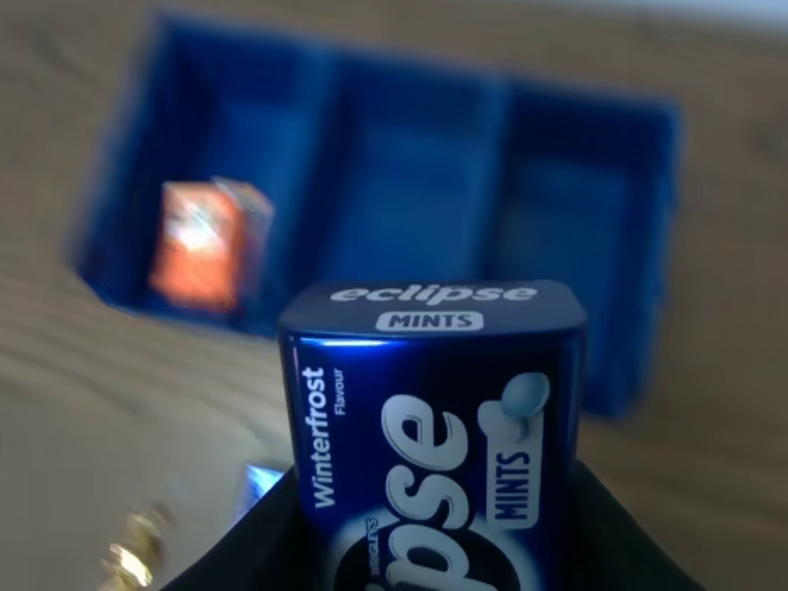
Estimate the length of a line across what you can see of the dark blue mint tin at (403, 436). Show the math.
Physical size ≈ 3.3 cm
Edges: (294, 436), (575, 436)
Size in the image = 575 - 294 = 281 px
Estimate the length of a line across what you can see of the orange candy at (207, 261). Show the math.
Physical size ≈ 8.0 cm
Edges: (199, 313), (221, 179)
Size in the image = √((221 - 199)² + (313 - 179)²) = 136 px
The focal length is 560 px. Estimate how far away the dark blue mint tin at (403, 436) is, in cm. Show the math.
Depth = focal length · physical size / size in the image = 560 · 3.3 / 281 = 6.6 cm
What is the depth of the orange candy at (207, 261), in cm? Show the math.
Depth = focal length · physical size / size in the image = 560 · 8.0 / 136 = 32.9 cm
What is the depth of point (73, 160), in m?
0.38
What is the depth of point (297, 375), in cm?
6.2
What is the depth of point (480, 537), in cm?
6.5
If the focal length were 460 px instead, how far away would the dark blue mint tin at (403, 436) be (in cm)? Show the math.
Depth = focal length · physical size / size in the image = 460 · 3.3 / 281 = 5.4 cm
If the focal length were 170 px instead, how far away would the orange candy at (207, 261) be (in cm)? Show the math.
Depth = focal length · physical size / size in the image = 170 · 8.0 / 136 = 10.0 cm
